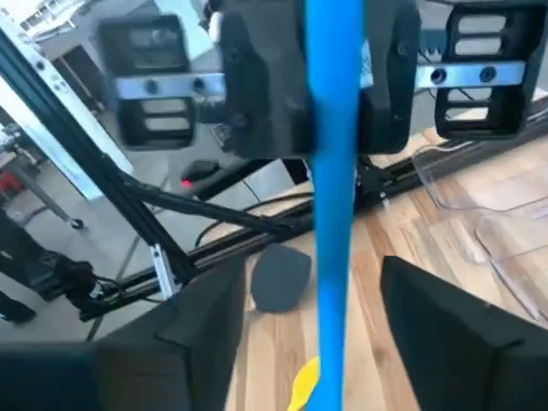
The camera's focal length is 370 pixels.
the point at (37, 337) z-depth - 263.7 cm
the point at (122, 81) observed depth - 15.6 cm
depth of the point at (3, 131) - 437.4 cm
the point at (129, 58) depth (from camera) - 15.3 cm
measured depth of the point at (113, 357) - 3.9 cm
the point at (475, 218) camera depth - 53.4 cm
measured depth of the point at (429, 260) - 51.6 cm
